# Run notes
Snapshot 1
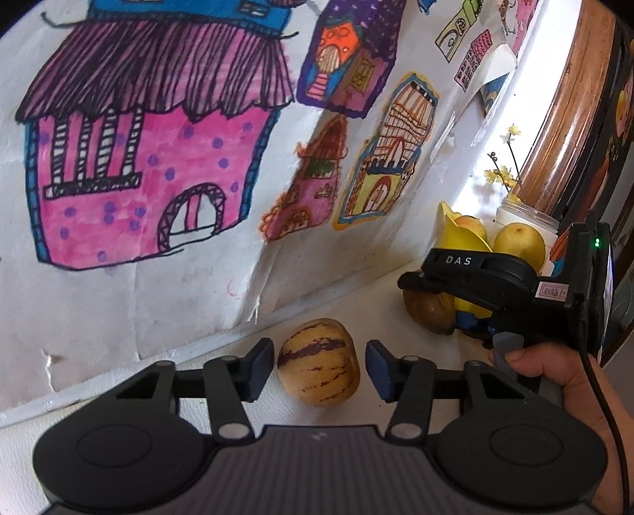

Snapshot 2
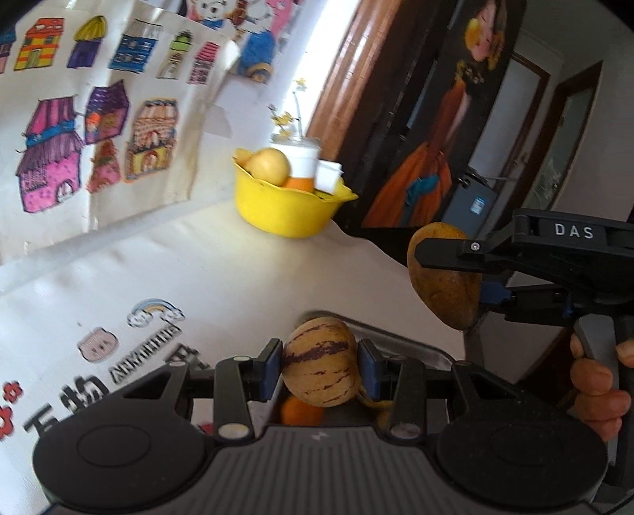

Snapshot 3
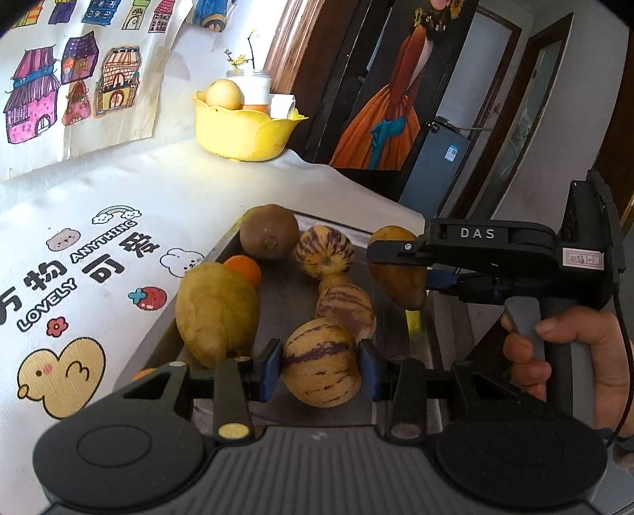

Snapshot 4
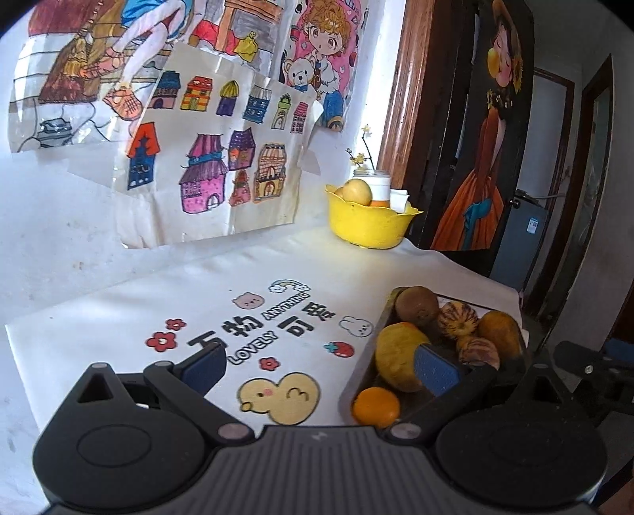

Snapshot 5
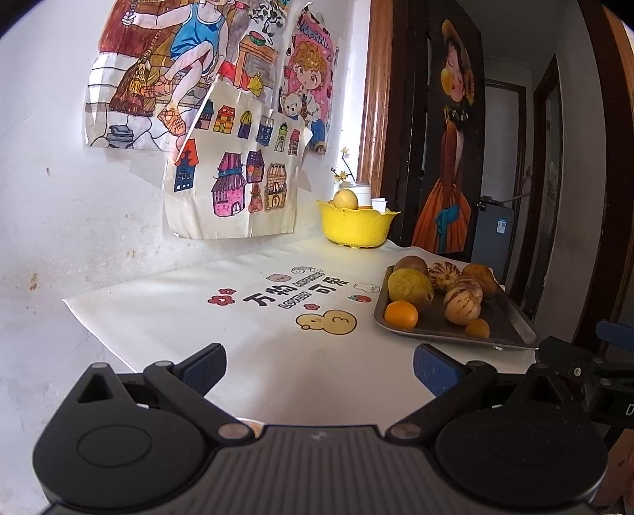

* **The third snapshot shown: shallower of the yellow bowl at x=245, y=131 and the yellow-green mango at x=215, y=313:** The yellow-green mango.
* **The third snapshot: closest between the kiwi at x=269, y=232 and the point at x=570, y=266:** The point at x=570, y=266.
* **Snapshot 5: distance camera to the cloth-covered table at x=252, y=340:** 25.2 cm.
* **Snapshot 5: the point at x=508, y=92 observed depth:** 186.1 cm.
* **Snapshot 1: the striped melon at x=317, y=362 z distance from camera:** 13.5 cm.
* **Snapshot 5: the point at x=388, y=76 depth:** 71.4 cm.
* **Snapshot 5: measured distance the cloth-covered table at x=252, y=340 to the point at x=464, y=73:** 162.3 cm.
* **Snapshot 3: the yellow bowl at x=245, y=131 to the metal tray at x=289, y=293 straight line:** 30.1 cm.
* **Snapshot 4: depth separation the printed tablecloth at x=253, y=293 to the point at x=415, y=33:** 15.5 cm.
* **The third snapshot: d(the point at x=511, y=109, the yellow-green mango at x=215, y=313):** 249.3 cm.
